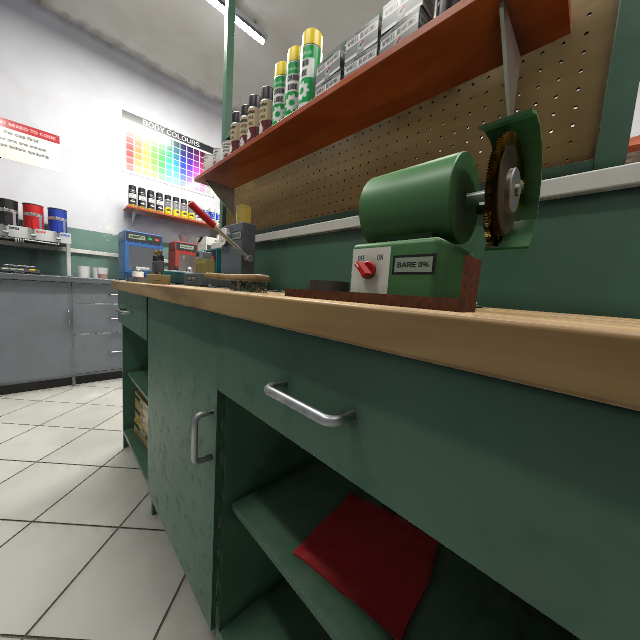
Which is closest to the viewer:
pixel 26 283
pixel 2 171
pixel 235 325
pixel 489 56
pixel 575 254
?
pixel 235 325

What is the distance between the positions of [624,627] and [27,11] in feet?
13.426

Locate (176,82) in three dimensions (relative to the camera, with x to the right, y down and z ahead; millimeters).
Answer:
(-1522, -2519, 2882)

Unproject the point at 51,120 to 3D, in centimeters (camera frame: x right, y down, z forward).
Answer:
(-226.1, -168.0, 228.8)

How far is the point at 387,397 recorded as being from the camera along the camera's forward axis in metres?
0.266

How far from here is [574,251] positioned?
1.693ft

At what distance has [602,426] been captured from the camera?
0.162 metres

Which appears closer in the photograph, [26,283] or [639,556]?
[639,556]

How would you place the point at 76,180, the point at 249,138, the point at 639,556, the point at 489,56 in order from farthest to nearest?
1. the point at 76,180
2. the point at 249,138
3. the point at 489,56
4. the point at 639,556

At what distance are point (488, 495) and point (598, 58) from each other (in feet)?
2.579

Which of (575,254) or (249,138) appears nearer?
(575,254)

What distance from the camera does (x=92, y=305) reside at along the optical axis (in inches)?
84.90

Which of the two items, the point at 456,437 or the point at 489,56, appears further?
the point at 489,56

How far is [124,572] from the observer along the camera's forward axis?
0.812 metres

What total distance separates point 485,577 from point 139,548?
1.016 meters

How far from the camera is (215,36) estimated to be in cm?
234.5

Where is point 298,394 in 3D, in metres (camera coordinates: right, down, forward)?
(-0.029, 0.100, 0.363)

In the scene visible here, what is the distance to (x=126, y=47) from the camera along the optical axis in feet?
8.253

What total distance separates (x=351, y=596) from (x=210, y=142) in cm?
397.0

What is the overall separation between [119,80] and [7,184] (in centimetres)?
138.0

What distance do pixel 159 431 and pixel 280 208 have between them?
970mm

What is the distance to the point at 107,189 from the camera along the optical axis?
2.593 metres

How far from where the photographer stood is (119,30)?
234.8cm
